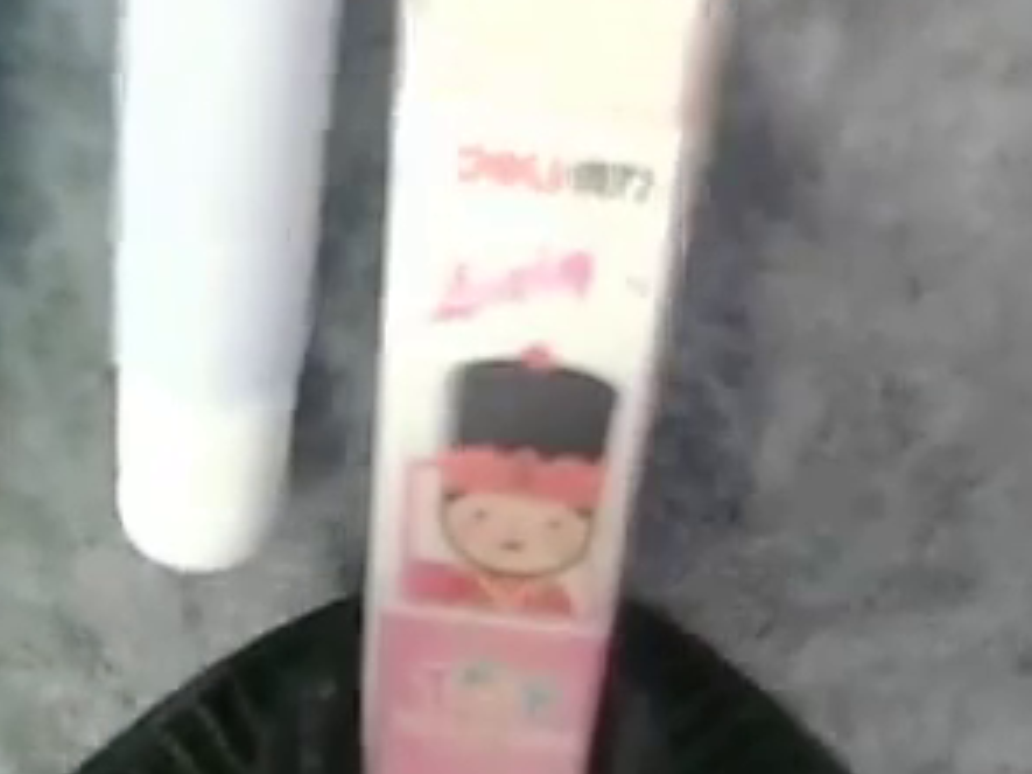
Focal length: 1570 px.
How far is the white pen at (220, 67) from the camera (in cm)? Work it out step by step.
Physical size: about 1.2 cm
Opposite edges: (121, 61), (334, 74)
Size in pixels = sqrt((334 - 121)^2 + (74 - 61)^2) = 213 px
Distance = focal length * physical size / size in pixels = 1570 * 1.2 / 213 = 8.8 cm
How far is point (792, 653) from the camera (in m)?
0.118
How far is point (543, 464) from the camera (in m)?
0.097
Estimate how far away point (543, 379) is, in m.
0.093
